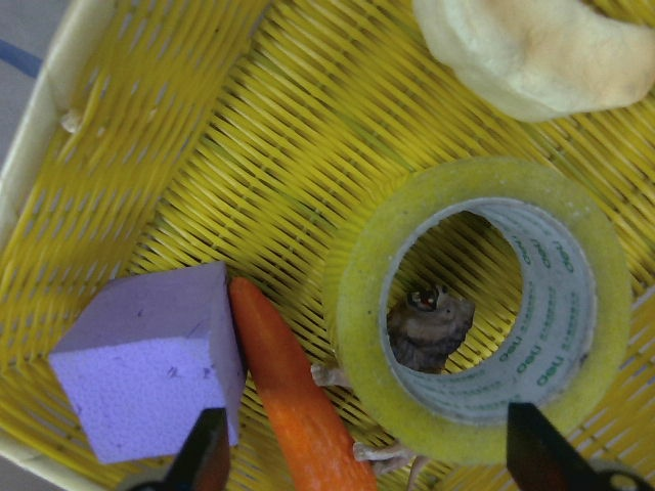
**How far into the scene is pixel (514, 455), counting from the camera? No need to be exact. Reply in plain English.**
Around 6 inches.

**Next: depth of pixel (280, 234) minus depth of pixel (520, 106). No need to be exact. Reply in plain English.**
Pixel (280, 234) sits 2 inches further back.

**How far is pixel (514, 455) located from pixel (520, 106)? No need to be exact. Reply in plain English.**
5 inches

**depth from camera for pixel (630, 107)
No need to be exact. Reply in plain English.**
Somewhere near 8 inches.

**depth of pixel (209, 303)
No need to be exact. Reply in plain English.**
Estimated at 8 inches.

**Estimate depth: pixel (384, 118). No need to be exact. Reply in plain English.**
Around 8 inches.

